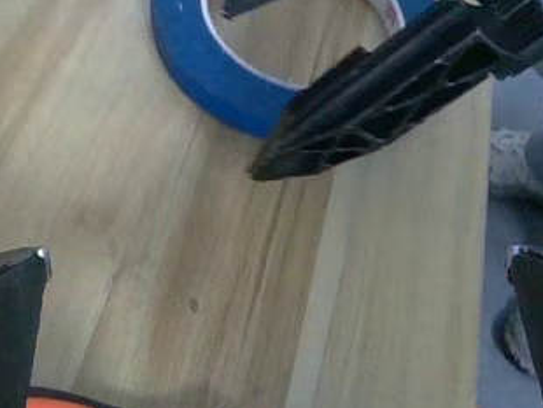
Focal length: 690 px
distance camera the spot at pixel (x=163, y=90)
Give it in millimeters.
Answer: 239 millimeters
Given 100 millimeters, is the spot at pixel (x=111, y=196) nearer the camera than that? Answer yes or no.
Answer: No
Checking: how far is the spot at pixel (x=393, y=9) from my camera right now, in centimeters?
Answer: 27.3 centimeters
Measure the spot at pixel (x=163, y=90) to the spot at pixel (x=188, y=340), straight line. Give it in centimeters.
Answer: 9.1 centimeters
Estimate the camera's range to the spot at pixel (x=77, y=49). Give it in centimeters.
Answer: 24.0 centimeters
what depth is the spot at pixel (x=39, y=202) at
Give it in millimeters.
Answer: 207 millimeters
